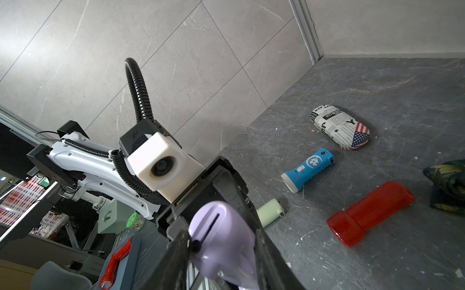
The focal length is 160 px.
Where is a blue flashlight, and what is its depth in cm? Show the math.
Position in the image: (294, 177)
Opposite edges: (286, 185), (329, 152)
Apparent size = √((329 - 286)² + (185 - 152)²) = 54 px
Real size ≈ 11.4 cm
Distance = focal length · real size / apparent size = 160 · 11.4 / 54 = 33.8 cm
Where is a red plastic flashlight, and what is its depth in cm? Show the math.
Position in the image: (349, 224)
Opposite edges: (336, 235), (404, 186)
Apparent size = √((404 - 336)² + (235 - 186)²) = 84 px
Real size ≈ 12.0 cm
Distance = focal length · real size / apparent size = 160 · 12.0 / 84 = 22.9 cm
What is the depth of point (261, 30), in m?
0.631
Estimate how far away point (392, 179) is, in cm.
28.1
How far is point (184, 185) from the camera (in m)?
0.178
